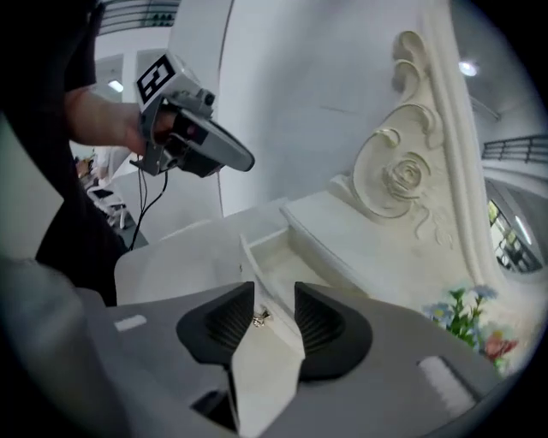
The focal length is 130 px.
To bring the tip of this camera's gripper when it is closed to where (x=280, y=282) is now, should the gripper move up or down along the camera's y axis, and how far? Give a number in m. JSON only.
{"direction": "down", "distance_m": 0.045}

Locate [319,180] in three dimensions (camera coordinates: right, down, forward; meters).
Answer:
(0.110, -0.089, 0.293)

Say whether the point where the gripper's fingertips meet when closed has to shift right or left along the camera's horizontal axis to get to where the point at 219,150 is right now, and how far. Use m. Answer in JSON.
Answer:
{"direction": "left", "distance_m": 0.052}

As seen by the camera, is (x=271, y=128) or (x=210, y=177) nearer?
(x=271, y=128)

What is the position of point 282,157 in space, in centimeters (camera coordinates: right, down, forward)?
(2.5, -17.6, 35.6)

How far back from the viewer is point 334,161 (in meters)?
0.249

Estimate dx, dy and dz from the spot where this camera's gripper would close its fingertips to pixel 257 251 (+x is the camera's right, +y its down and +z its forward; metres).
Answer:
(-0.015, -0.008, 0.061)

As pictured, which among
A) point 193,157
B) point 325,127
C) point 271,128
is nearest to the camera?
point 193,157

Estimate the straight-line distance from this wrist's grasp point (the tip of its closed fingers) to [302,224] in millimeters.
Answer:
84

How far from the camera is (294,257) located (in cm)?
21.0

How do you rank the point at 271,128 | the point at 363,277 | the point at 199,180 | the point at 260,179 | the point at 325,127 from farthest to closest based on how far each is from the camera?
1. the point at 199,180
2. the point at 260,179
3. the point at 271,128
4. the point at 325,127
5. the point at 363,277

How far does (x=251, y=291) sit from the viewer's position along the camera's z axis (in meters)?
0.096

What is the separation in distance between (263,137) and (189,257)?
396 mm

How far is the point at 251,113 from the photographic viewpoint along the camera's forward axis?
37.9 centimetres

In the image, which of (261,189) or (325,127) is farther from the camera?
(261,189)

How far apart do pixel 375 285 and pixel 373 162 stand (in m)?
0.180

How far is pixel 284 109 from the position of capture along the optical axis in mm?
285

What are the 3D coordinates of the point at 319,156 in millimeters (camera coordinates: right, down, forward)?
(105, -143, 270)

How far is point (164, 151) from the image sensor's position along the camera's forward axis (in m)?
0.127

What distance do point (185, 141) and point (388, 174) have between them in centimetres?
27.5

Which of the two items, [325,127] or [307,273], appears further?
[325,127]

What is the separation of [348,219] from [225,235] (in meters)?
0.226

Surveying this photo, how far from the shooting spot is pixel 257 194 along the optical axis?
1.695 feet

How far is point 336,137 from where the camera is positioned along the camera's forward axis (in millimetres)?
225

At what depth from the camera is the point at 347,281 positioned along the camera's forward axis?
0.418 ft

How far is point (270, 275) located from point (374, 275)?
143mm

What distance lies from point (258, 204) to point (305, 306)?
0.471 m
